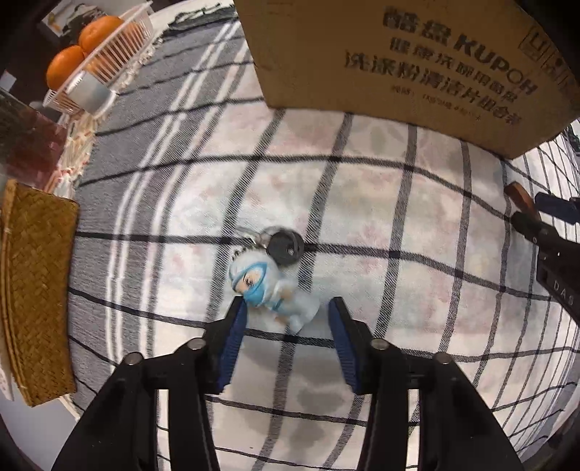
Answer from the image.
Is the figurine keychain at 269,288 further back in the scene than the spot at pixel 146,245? no
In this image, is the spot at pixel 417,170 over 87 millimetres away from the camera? yes
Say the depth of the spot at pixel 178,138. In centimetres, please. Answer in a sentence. Looking through the camera, the spot at pixel 178,138 is about 15.1 centimetres away.
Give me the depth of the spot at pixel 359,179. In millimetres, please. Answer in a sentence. The camera sees the spot at pixel 359,179 at a depth of 131 millimetres.
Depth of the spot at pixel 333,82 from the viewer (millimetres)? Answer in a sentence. The distance between the lens and the spot at pixel 333,82 is 106 millimetres.
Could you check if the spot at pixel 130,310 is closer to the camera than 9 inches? yes
